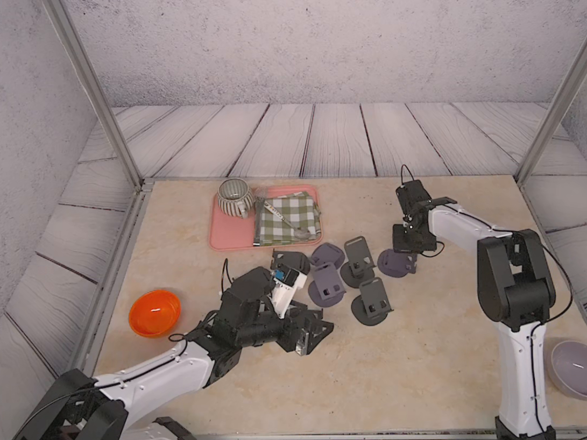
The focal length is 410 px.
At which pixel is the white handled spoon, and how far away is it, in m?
(304, 233), 1.078 m
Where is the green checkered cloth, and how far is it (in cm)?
(300, 210), 114.4 cm
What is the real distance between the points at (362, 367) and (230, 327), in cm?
35.5
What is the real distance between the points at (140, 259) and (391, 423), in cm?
71.6
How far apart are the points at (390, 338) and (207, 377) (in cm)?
45.8
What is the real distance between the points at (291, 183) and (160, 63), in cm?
48.2
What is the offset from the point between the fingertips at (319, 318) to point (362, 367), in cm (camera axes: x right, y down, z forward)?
9.4, 11.9, 5.6
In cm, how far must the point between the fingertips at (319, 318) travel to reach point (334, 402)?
17.7
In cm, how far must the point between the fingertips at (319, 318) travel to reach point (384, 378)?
19.9
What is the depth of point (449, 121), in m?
1.130
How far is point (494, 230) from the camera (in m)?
0.654
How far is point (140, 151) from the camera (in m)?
1.198
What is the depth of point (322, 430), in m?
0.794
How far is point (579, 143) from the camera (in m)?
1.016
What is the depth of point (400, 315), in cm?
95.0
